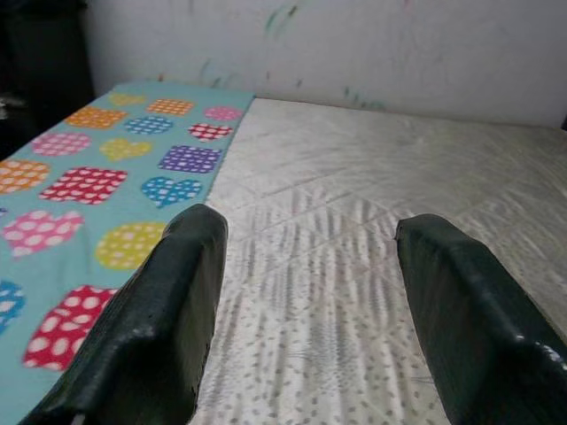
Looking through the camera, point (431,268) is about 81 millimeters away.
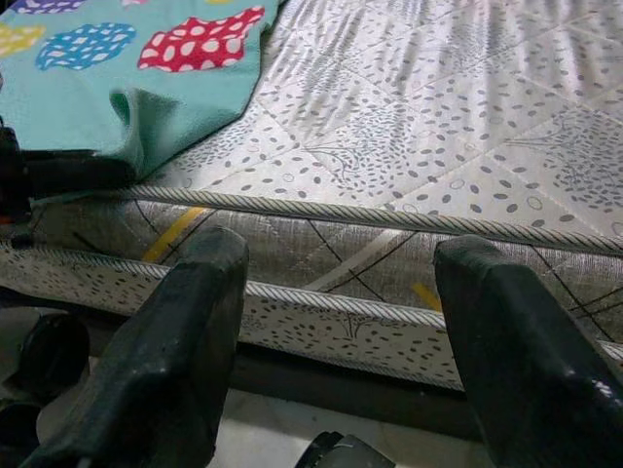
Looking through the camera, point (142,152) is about 332 millimeters away.
